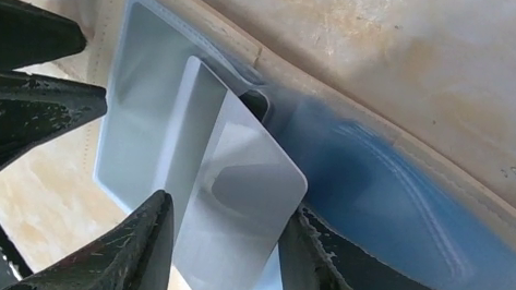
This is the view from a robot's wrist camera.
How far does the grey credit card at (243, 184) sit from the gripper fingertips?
0.018 m
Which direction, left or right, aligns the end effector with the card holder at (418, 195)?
Right
